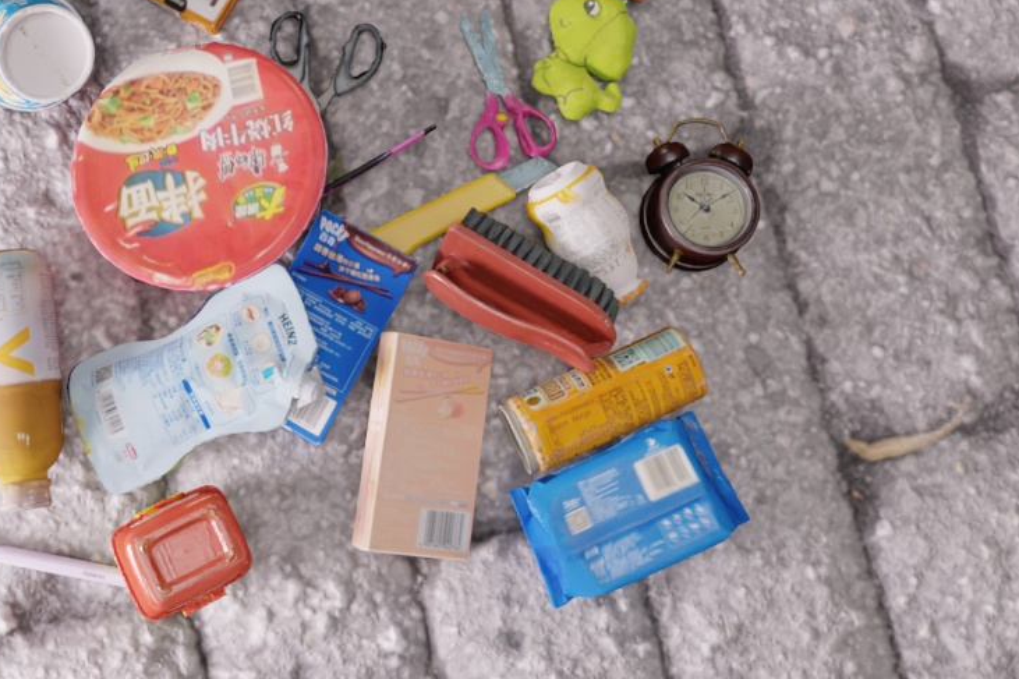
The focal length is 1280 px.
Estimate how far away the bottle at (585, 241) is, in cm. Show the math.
Edges: (550, 172), (633, 299)
Physical size parallel to the image plane ≈ 11.4 cm
Size in pixels = √((633 − 550)² + (299 − 172)²) = 152 px
Distance = focal length × physical size / size in pixels = 1280 × 11.4 / 152 = 96.0 cm
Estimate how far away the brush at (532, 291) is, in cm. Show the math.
Edges: (440, 244), (614, 343)
Physical size parallel to the image plane ≈ 14.8 cm
Size in pixels = √((614 − 440)² + (343 − 244)²) = 200 px
Distance = focal length × physical size / size in pixels = 1280 × 14.8 / 200 = 94.7 cm
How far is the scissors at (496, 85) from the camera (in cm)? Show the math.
Edges: (485, 11), (496, 170)
Physical size parallel to the image plane ≈ 12.6 cm
Size in pixels = √((496 − 485)² + (170 − 11)²) = 159 px
Distance = focal length × physical size / size in pixels = 1280 × 12.6 / 159 = 101.4 cm
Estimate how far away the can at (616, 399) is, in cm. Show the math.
Edges: (514, 443), (698, 356)
Physical size parallel to the image plane ≈ 15.0 cm
Size in pixels = √((698 − 514)² + (443 − 356)²) = 204 px
Distance = focal length × physical size / size in pixels = 1280 × 15.0 / 204 = 94.1 cm
